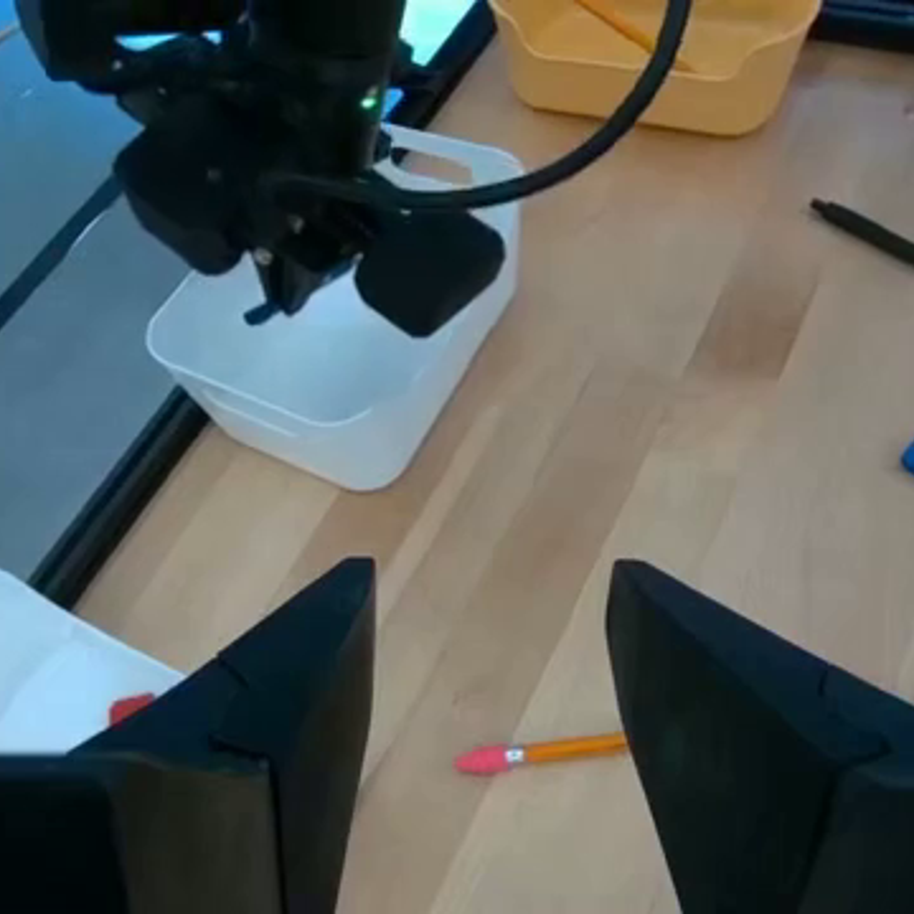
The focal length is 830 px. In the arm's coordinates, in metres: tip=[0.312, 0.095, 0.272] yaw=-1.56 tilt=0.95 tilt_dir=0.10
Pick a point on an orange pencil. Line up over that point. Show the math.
Orange pencil: at (493, 760)
Spot straight below the gripper: (532, 888)
Gap right in the picture: about -0.013 m
Gap up in the picture: about 0.051 m
Picture right, in the arm's axes = (cos(yaw), sin(yaw)) = (cos(-1.56), sin(-1.56)) = (0.011, -1.000)
Picture up, in the arm's axes = (-sin(yaw), cos(yaw)) = (1.000, 0.011)
Move = gap right * picture right + gap up * picture up = -0.013 * (0.011, -1.000) + 0.051 * (1.000, 0.011) = (0.051, 0.014) m
New position = tip + move = (0.312, 0.095) + (0.051, 0.014) = (0.363, 0.109) m
Distance to move = sqrt(0.051^2 + 0.014^2) = 0.053 m
Lined up already (within 0.02 m)? 0.053 >= 0.02, so no
